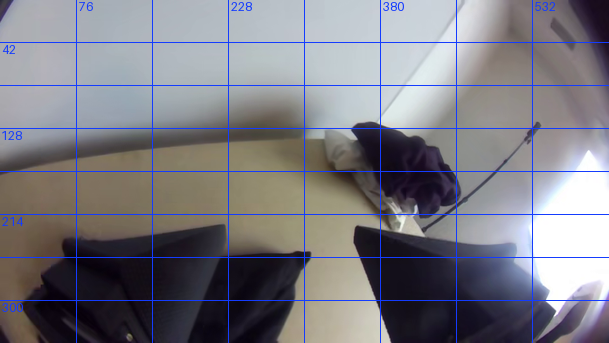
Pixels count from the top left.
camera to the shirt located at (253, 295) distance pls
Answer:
About 24.0 cm.
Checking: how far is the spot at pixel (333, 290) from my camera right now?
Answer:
About 31.7 cm.
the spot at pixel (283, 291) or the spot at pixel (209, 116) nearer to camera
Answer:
The spot at pixel (283, 291).
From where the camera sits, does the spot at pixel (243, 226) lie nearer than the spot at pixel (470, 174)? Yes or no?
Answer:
Yes.
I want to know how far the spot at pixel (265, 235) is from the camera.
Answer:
About 33.6 cm.
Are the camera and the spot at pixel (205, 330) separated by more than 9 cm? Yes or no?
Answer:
Yes.
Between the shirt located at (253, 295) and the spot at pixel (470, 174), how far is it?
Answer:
About 182.0 cm.
